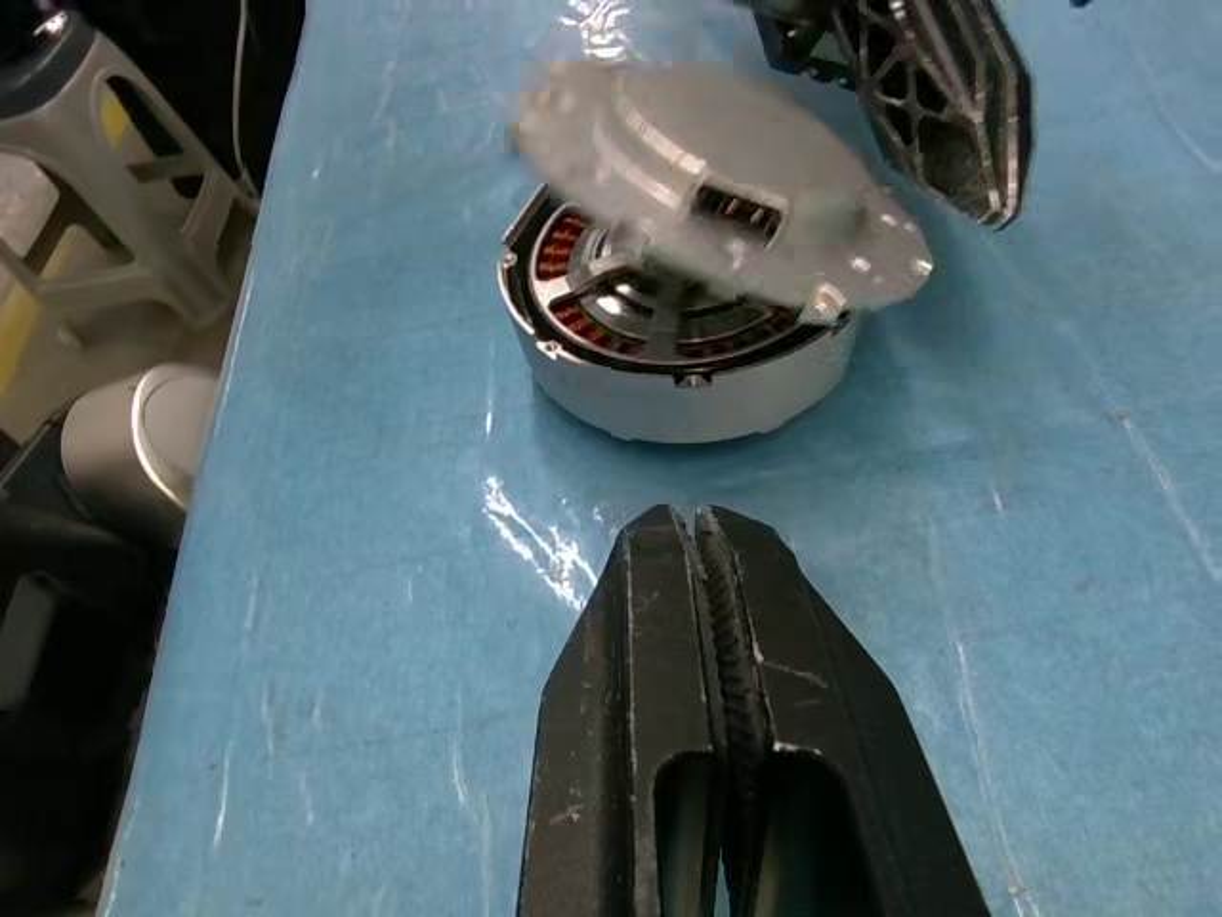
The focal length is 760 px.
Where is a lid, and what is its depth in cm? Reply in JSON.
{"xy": [732, 186], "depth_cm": 14.1}
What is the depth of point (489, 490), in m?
0.199
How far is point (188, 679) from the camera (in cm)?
18.5
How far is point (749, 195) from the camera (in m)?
0.142
